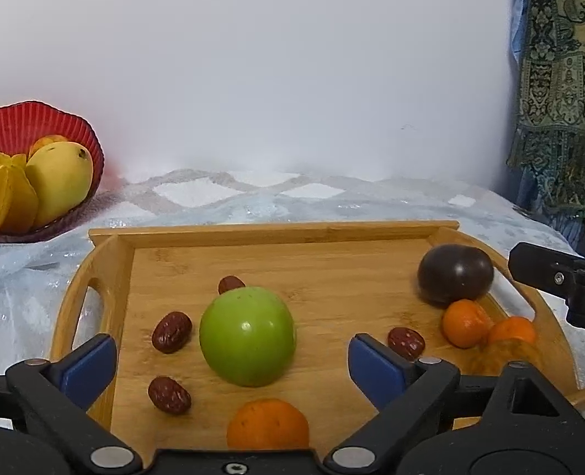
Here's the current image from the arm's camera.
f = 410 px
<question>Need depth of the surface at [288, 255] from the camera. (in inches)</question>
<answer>15 inches</answer>
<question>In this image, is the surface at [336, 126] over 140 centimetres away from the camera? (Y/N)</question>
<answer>N</answer>
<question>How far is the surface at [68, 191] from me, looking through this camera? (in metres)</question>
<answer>0.38 metres</answer>
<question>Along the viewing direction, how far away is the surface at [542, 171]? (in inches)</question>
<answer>23 inches</answer>
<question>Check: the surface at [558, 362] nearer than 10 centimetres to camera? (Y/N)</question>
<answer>N</answer>
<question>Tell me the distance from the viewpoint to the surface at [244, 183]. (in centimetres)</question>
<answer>58 centimetres</answer>
